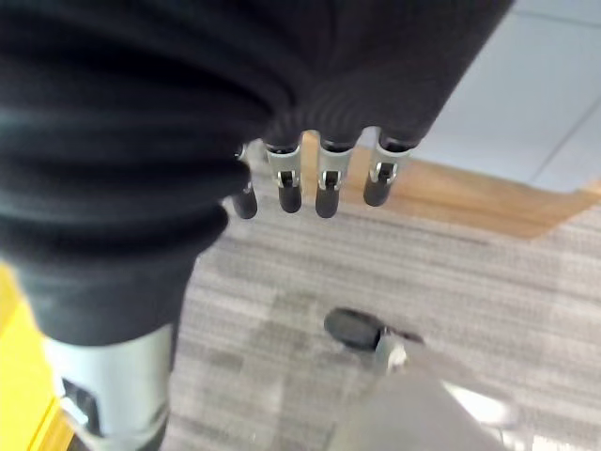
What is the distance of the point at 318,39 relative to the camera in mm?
61

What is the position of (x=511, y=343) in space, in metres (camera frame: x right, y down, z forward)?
(0.398, 0.185, 0.525)

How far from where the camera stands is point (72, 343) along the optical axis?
0.192 feet

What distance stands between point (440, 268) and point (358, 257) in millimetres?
157

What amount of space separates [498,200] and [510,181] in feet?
0.206

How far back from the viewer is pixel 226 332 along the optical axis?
0.616m

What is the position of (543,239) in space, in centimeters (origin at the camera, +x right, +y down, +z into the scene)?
(49.0, 0.0, 56.6)

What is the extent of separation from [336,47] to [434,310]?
59.2 centimetres

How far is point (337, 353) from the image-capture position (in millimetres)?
570

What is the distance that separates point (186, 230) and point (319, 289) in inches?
22.16

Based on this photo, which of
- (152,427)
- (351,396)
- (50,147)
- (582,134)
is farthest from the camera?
(351,396)

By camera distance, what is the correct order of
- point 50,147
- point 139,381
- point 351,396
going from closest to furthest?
point 50,147
point 139,381
point 351,396

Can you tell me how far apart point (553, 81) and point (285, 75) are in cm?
41.1

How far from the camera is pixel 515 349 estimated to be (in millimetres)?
522

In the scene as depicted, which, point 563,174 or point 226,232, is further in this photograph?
point 226,232

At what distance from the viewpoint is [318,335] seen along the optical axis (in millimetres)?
585

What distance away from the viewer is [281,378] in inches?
22.51

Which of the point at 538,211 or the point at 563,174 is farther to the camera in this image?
the point at 538,211

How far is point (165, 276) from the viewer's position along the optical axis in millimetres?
64

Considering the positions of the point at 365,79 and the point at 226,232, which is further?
the point at 226,232

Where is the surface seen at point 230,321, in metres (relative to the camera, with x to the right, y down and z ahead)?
(-0.117, 0.173, 0.621)

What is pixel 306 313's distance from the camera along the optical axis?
60.0 cm

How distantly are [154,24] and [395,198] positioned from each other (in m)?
0.651
